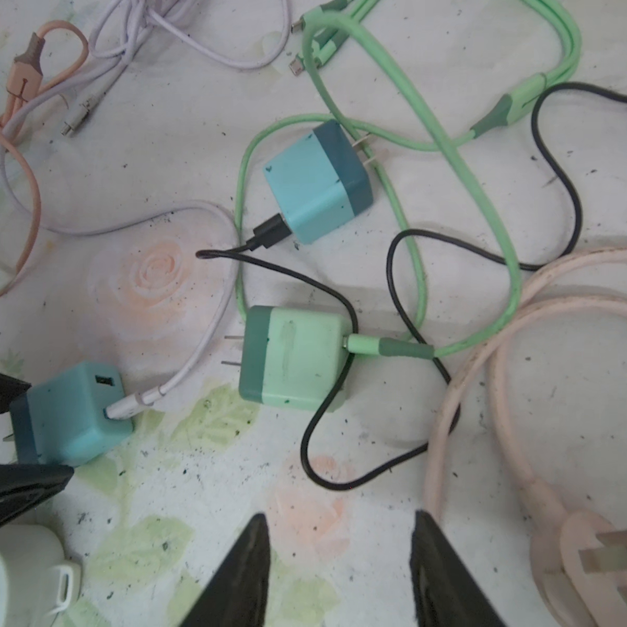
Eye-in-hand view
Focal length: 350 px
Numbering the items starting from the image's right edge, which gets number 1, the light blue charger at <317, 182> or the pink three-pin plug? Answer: the pink three-pin plug
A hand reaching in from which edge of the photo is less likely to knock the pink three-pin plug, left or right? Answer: left
